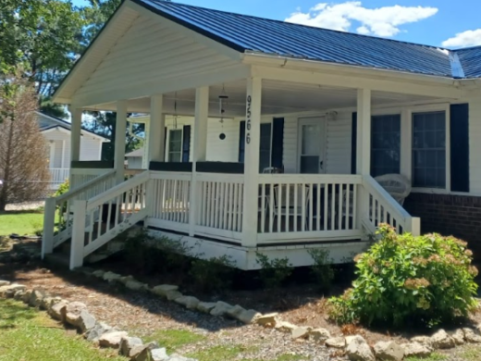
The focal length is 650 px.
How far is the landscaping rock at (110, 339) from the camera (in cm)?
610.9
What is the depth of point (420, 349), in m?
5.971
